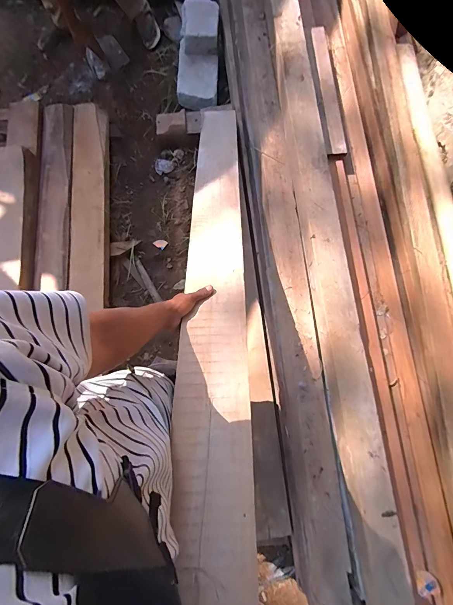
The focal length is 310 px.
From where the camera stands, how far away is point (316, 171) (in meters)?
0.961

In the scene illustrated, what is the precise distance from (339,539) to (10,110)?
6.848 ft

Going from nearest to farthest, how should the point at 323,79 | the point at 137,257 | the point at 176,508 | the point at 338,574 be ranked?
the point at 176,508 → the point at 338,574 → the point at 323,79 → the point at 137,257

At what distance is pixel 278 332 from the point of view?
1065mm

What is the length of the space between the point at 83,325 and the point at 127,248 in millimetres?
1137

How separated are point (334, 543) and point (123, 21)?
7.556 feet

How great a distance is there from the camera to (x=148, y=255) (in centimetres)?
138.0

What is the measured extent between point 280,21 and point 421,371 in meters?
1.257

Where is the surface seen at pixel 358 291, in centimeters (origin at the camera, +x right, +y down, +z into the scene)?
(42.9, -3.6, 99.4)

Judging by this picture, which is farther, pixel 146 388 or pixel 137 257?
pixel 137 257

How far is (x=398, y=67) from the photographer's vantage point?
1060 mm

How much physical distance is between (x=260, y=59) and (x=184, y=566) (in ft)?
4.861

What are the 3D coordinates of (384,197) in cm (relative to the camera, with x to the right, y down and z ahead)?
(57.5, -38.1, 112.0)

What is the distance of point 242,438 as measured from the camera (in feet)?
1.748

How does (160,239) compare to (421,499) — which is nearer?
(421,499)

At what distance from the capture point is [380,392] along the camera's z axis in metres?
0.945

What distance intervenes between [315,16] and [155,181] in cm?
90.5

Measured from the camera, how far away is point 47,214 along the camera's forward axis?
1.288 meters

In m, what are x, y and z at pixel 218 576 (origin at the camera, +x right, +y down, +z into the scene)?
(-0.011, 0.381, 0.428)

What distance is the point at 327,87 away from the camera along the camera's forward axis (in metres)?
1.110

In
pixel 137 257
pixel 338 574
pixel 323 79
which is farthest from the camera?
pixel 137 257

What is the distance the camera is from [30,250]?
1.262 meters

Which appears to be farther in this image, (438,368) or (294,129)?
(294,129)
